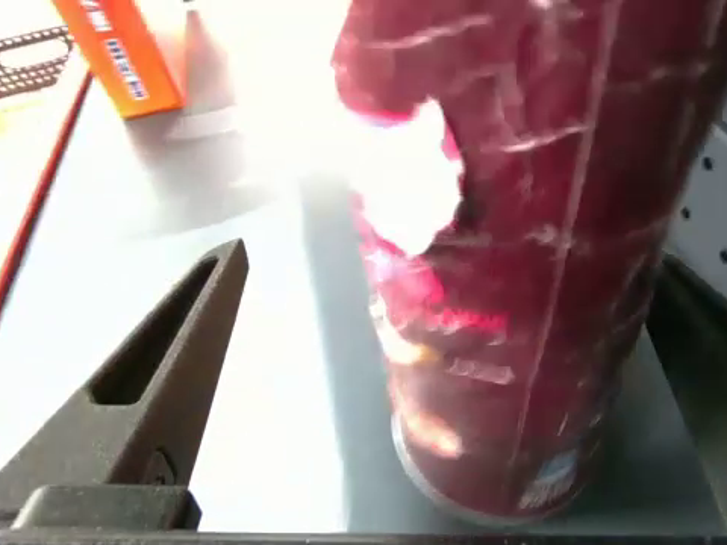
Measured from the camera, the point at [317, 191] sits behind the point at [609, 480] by 111 mm.
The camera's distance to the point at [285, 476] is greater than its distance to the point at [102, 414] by 92 mm.
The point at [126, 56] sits 297 mm from the camera.
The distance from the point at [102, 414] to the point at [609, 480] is 148 mm.
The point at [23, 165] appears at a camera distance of 311 mm.
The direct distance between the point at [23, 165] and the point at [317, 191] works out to 184 mm.
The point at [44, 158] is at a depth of 313 mm.
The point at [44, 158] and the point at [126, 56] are 80 mm apart.
